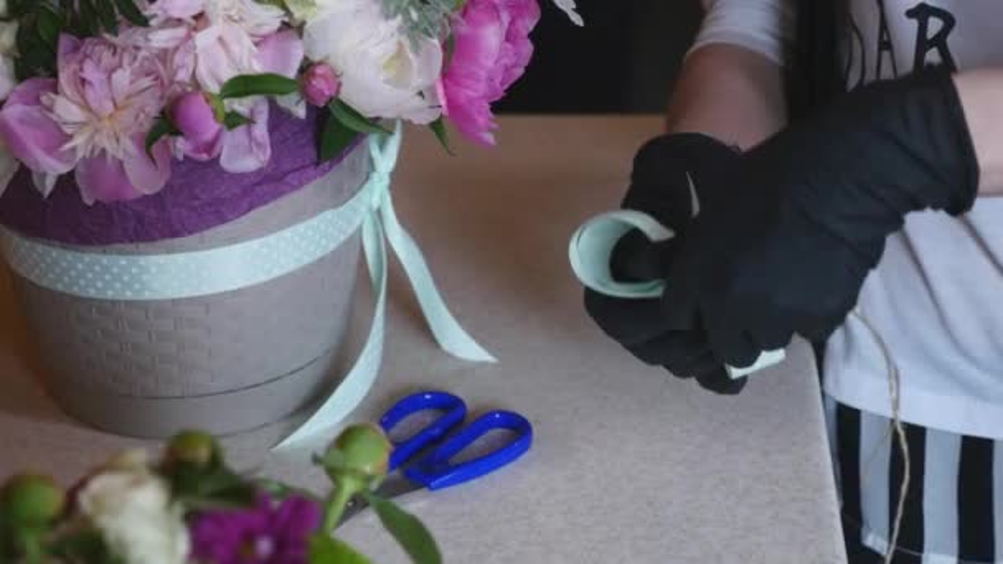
the black latex glove seen at [820, 215] real width	8.6 cm
the mint green ribbon seen at [378, 264] distance from lens	115.0 cm
the ribbon spool real width	4.9 cm
